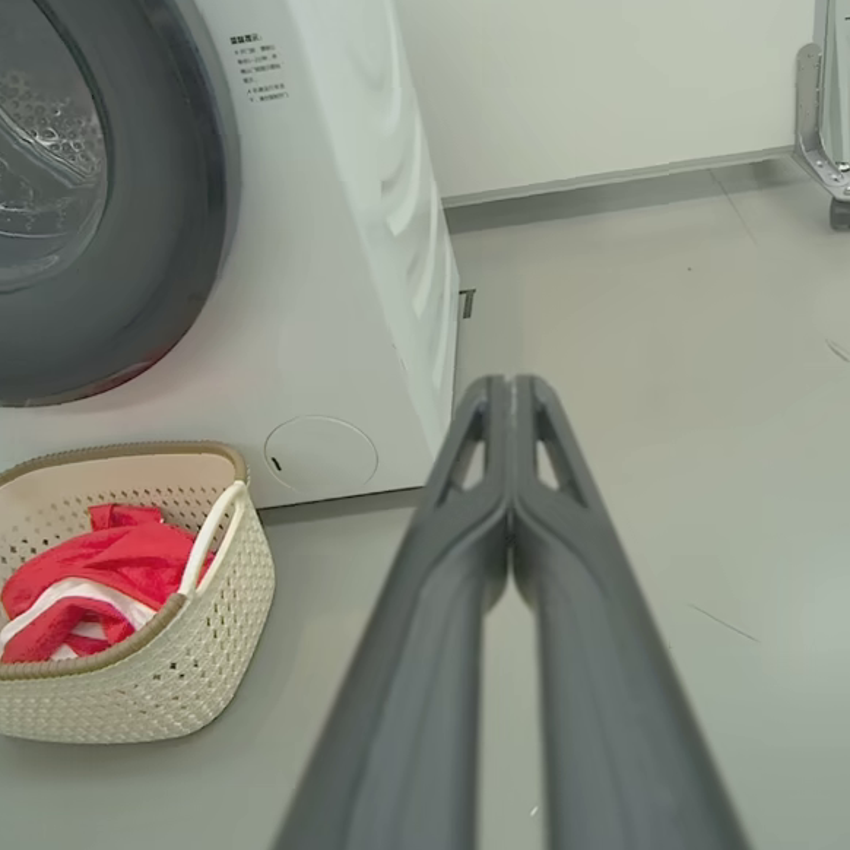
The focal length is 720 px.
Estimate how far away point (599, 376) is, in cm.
79.3
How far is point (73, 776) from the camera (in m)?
0.519
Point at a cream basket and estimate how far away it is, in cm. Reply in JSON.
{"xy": [140, 692], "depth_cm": 46.7}
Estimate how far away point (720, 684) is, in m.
0.486
